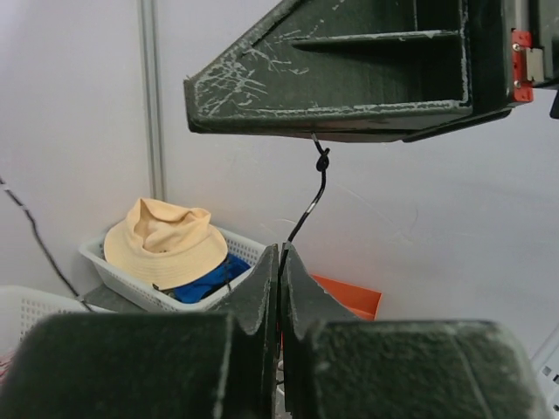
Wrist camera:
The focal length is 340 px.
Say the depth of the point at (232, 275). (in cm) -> Approx. 71.3 cm.
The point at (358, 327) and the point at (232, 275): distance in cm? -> Approx. 70.1 cm.
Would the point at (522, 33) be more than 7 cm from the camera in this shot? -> Yes.
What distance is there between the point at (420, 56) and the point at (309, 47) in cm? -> Approx. 3.8 cm.
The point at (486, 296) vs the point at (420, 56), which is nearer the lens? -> The point at (420, 56).
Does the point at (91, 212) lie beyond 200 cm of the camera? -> No.
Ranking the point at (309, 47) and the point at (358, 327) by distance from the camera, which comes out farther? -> The point at (309, 47).
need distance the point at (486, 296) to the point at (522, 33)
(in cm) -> Approx. 65.8 cm.
